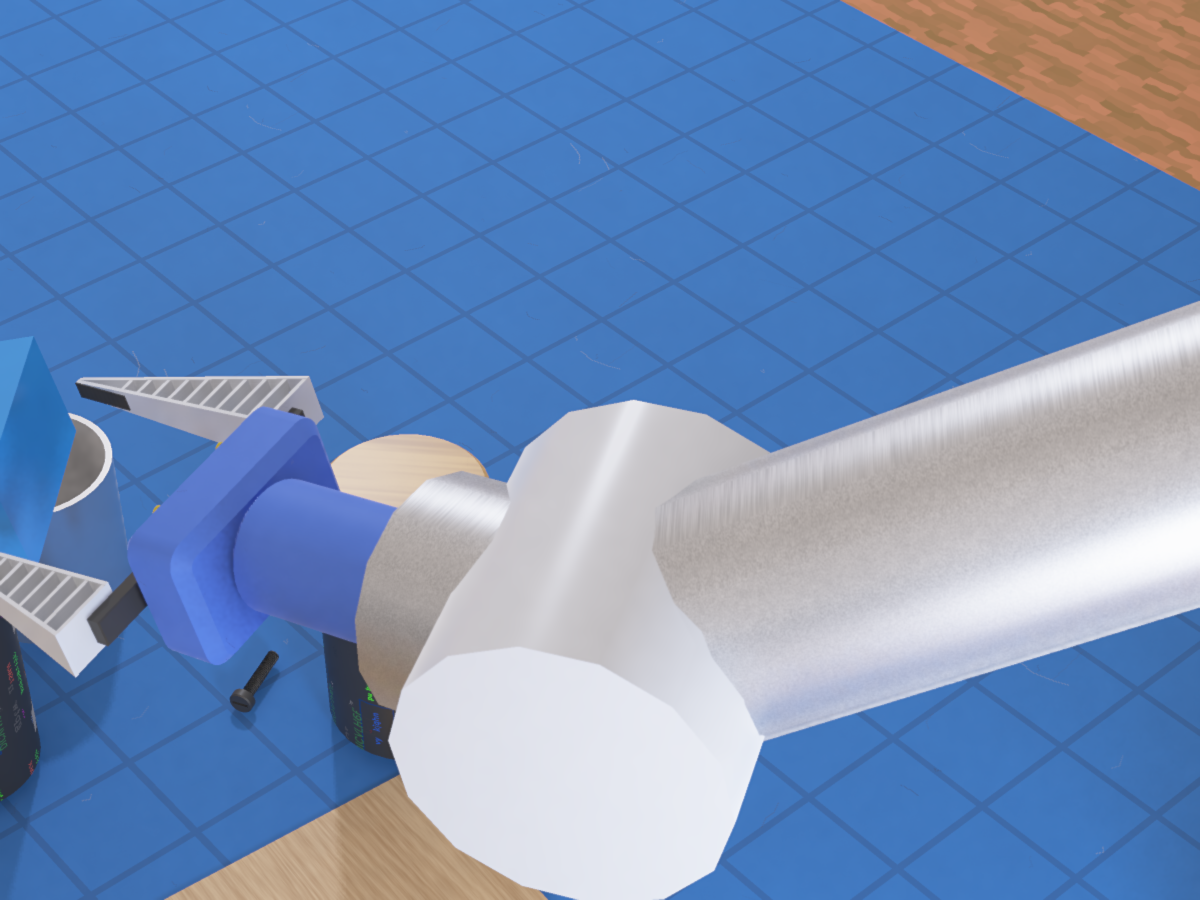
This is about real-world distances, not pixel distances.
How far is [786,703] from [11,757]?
0.477m

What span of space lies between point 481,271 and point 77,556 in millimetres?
344

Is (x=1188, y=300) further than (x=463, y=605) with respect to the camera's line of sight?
Yes

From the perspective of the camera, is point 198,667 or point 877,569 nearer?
point 877,569

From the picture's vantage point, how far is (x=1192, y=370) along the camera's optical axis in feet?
2.096

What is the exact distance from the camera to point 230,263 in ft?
4.514

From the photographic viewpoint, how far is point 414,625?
731 millimetres

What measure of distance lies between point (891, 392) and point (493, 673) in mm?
645

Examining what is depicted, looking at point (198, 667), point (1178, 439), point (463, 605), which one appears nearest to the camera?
point (1178, 439)

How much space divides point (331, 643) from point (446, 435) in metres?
0.231

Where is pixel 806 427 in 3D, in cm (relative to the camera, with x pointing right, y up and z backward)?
(10.9, 1.2, -126.4)

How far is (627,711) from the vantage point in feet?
2.200

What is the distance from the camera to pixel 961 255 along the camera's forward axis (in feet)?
4.538

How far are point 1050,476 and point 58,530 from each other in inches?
23.03

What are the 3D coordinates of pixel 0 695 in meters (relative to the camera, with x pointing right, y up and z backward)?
(-0.256, -0.105, -1.026)

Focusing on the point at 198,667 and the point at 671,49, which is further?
the point at 671,49

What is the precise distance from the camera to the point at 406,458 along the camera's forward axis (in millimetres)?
1036

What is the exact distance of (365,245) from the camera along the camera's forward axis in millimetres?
1390

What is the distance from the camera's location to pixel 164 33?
1.572 metres

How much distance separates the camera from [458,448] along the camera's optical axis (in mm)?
1042

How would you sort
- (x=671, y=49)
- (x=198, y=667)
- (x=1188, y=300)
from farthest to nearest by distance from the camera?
(x=671, y=49), (x=1188, y=300), (x=198, y=667)

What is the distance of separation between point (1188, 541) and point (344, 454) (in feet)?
1.573

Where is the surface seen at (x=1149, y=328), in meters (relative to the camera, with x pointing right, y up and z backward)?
(0.152, 0.034, -0.662)
